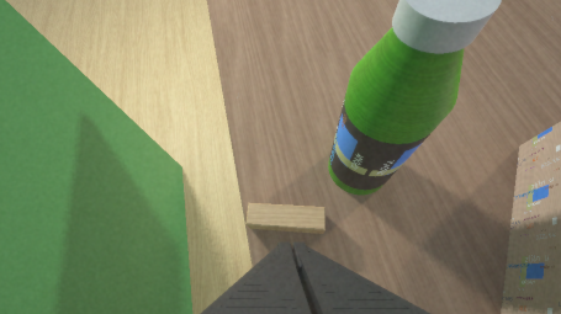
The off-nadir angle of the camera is 24 degrees.
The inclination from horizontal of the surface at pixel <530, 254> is 90 degrees.
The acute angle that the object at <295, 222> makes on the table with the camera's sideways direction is 3 degrees.
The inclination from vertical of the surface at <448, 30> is 0 degrees.
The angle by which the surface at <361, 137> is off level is 90 degrees.
